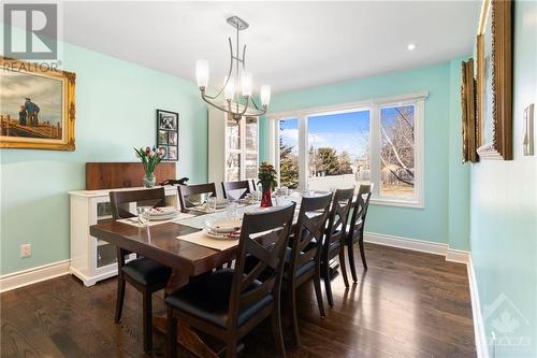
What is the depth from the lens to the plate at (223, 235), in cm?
149.9
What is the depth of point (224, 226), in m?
1.588
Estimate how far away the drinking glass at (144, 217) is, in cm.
178.9
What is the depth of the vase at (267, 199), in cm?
243.4
